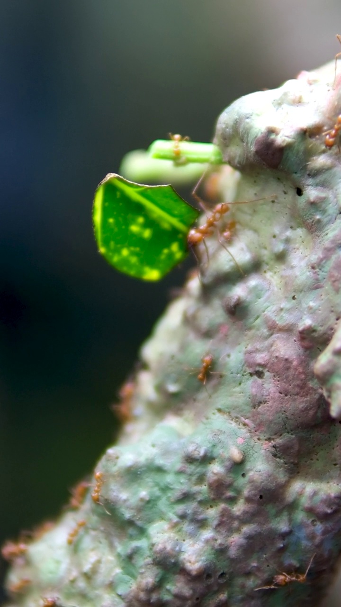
(1) Tell me the distance between the camera and the small ant on bark located at <287, 578>.
A) 4.9 cm B) 8.1 cm
Solution: B
(2) Tell me the distance between the camera and the green leaf fragment located at <141, 226>.
A) 9.1 cm B) 5.8 cm
Solution: A
(3) Tell me the distance between the camera and the point at <49, 316>.
A) 24.9 cm B) 2.5 cm C) 11.6 cm D) 5.4 cm
Solution: C
(4) Tell me the distance between the camera and the point at <169, 493>.
A) 8.3 cm B) 2.9 cm C) 5.8 cm D) 4.1 cm
Solution: A
(5) Tell me the distance between the camera and the red ant located at <210, 227>.
A) 9.1 cm B) 13.5 cm
Solution: A
(6) Tell me the distance between the camera and the point at <305, 343>.
A) 4.0 cm B) 7.7 cm C) 2.0 cm D) 14.9 cm
Solution: B
(7) Compute the depth of the point at <238, 284> in camera coordinates.
A) 12.3 cm B) 8.5 cm
Solution: B
